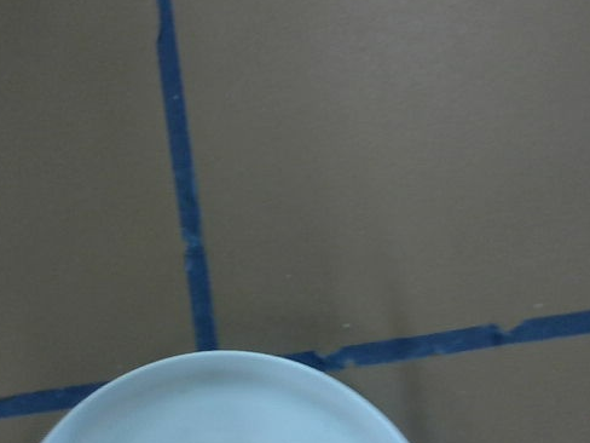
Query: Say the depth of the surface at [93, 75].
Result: It's roughly 269 mm from the lens.
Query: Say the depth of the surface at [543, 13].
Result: It's roughly 268 mm from the lens.
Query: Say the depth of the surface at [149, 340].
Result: It's roughly 248 mm from the lens.
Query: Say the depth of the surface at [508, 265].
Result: It's roughly 250 mm from the lens.
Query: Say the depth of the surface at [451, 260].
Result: It's roughly 251 mm from the lens.
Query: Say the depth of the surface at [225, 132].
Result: It's roughly 263 mm from the lens.
